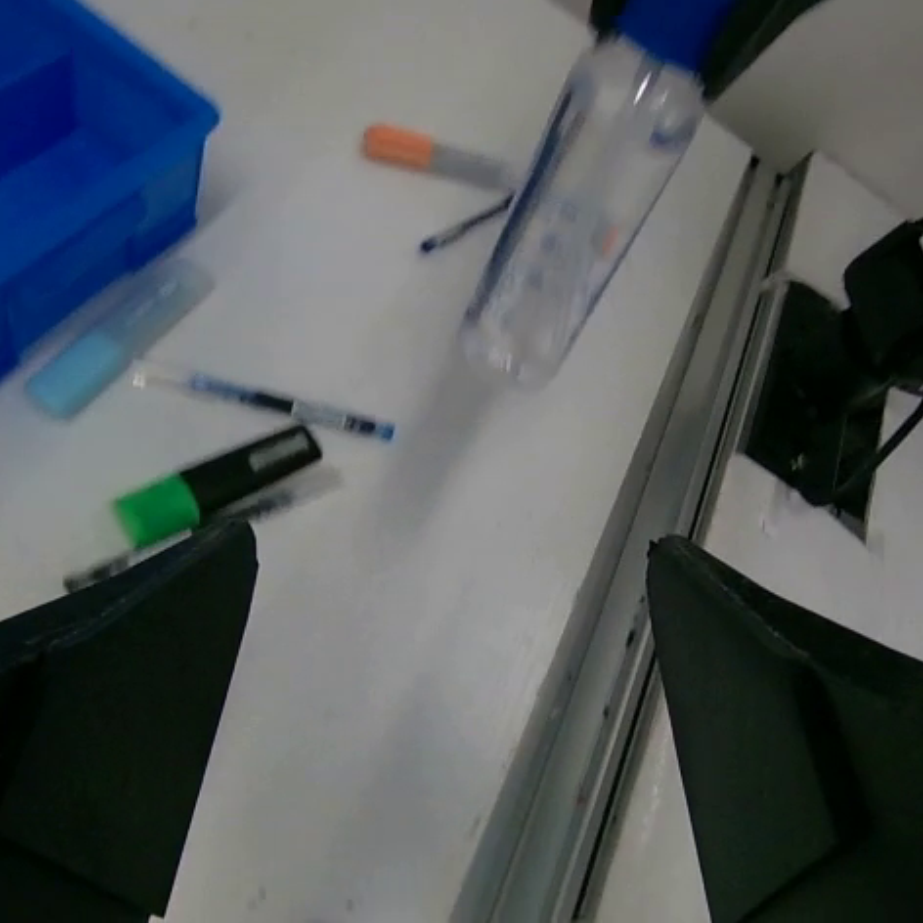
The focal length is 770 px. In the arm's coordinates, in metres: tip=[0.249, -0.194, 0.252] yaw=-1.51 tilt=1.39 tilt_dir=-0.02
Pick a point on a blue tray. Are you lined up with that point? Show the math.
Blue tray: at (28, 149)
Going straight down, the gripper lands at: (265, 730)
Error right in the image ≈ -0.170 m
Error up in the image ≈ 0.288 m
Image right, in the arm's axes = (cos(yaw), sin(yaw)) = (cos(-1.51), sin(-1.51)) = (0.061, -0.998)
Image up, in the arm's axes = (-sin(yaw), cos(yaw)) = (0.998, 0.061)
Move = error right · image right + error up · image up = -0.170 · (0.061, -0.998) + 0.288 · (0.998, 0.061) = (0.277, 0.187) m
New position = tip + move = (0.249, -0.194) + (0.277, 0.187) = (0.526, -0.007) m
Distance to move = √(0.277² + 0.187²) = 0.334 m
Lined up (within 0.02 m)? 0.334 ≥ 0.02, so no
